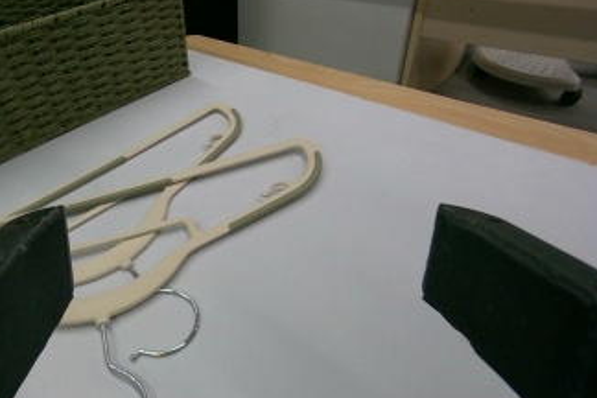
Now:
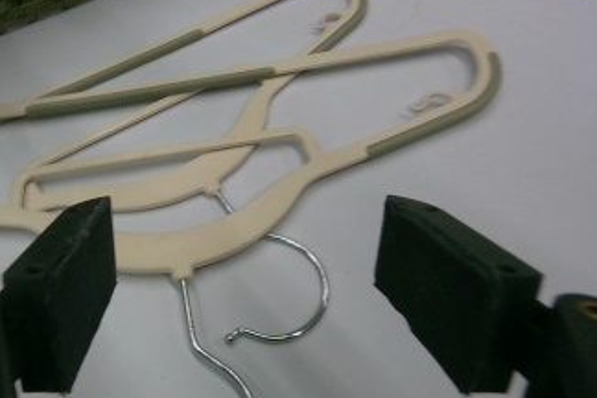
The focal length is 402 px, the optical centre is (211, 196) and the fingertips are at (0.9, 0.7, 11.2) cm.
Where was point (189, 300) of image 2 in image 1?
[106, 337]
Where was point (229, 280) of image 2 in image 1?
[135, 323]
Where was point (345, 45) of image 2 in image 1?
[225, 155]
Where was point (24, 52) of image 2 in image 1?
out of view
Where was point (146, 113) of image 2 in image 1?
[83, 219]
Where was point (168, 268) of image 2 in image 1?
[92, 318]
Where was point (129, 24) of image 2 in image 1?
[74, 157]
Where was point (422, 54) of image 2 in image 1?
[276, 156]
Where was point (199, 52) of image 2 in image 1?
[123, 172]
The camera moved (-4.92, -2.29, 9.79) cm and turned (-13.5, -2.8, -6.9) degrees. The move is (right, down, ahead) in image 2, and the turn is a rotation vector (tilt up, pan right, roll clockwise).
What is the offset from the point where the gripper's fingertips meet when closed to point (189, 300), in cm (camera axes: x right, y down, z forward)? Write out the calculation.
Match in image 1: (106, 337)
Lens distortion: small
Without the rotation = (106, 337) rotated by (13.5, 2.8, 6.9) degrees = (122, 225)
Shift in y = 225 − 300 = -75 px
Pixels from centre = 225 − 196 = 29 px
Depth = (focal length × move down − pixels from centre × move ahead) / shift = (402 × (-2.29) − 29 × 9.79) / (-75) = (-920.58 − 283.91) / (-75) = -1204.49 / (-75) = 16.1 cm
Right of the camera = (x − centre x) × depth / focal length = (189 − 211) × 16.1 / 402 = -0.9 cm
Down from the camera = (y − centre y) × depth / focal length = (300 − 196) × 16.1 / 402 = 4.2 cm
From the fingertips = (right, down, depth) − fingertips = (-0.9, 4.2, 16.1) − (0.9, 0.7, 11.2) = (-1.8, 3.5, 4.9) cm
Between the fingers? no
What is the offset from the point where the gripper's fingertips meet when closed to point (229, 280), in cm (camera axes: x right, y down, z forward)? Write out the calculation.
Match in image 1: (135, 323)
Lens distortion: small
Without the rotation = (135, 323) rotated by (13.5, 2.8, 6.9) degrees = (150, 216)
Shift in x = 150 − 229 = -79 px
Pixels from centre = 150 − 211 = -61 px
Depth = (focal length × move right − pixels from centre × move ahead) / shift = (402 × (-4.92) − (-61) × 9.79) / (-79) = (-1977.84 − (-597.19)) / (-79) = -1380.65 / (-79) = 17.5 cm
Right of the camera = (x − centre x) × depth / focal length = (229 − 211) × 17.5 / 402 = 0.8 cm
Down from the camera = (y − centre y) × depth / focal length = (280 − 196) × 17.5 / 402 = 3.7 cm
From the fingertips = (right, down, depth) − fingertips = (0.8, 3.7, 17.5) − (0.9, 0.7, 11.2) = (-0.1, 3.0, 6.3) cm
Between the fingers? no
